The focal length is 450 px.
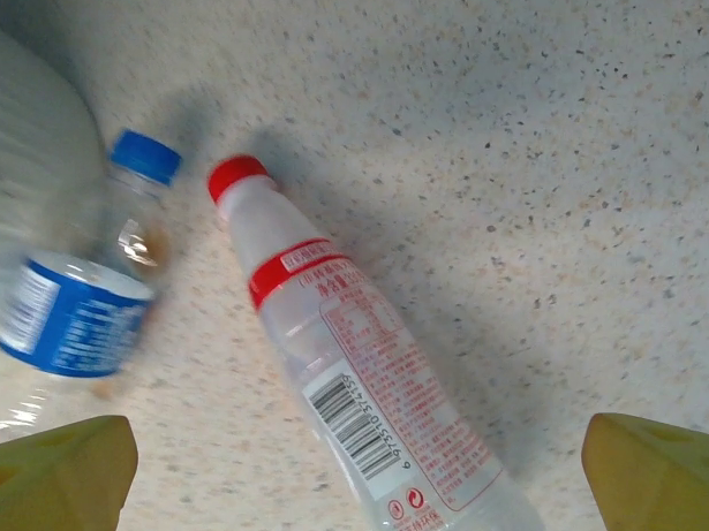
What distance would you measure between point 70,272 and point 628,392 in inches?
9.65

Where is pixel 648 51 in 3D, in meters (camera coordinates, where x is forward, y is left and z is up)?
(0.202, -0.132, 0.096)

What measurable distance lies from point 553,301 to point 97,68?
0.952 feet

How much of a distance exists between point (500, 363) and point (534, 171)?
8.9cm

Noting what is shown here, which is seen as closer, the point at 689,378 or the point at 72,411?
the point at 689,378

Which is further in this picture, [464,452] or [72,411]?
[72,411]

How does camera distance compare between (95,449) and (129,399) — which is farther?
(129,399)

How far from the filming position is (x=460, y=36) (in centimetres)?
22.3

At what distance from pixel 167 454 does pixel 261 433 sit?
0.055m

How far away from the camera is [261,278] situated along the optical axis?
18.7cm

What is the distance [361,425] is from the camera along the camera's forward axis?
5.97 inches

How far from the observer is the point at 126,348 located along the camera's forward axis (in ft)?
0.704

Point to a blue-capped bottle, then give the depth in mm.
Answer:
(90, 289), 195 mm

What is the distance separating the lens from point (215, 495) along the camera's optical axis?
0.224m

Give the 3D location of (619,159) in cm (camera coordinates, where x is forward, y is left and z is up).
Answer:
(20.0, -11.7, 4.7)

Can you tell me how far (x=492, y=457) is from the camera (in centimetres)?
16.1

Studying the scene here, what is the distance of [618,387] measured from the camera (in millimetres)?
189

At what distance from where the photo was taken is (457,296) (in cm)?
20.9
